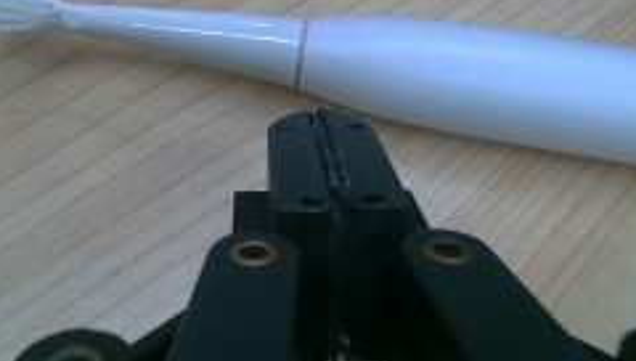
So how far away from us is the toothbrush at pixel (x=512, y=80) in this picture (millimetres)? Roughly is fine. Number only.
123

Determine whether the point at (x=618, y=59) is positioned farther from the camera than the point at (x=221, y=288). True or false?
true

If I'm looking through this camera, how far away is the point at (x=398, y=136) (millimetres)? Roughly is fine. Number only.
138

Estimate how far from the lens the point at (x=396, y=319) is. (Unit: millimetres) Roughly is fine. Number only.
81

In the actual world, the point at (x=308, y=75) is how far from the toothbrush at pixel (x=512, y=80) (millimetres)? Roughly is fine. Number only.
42

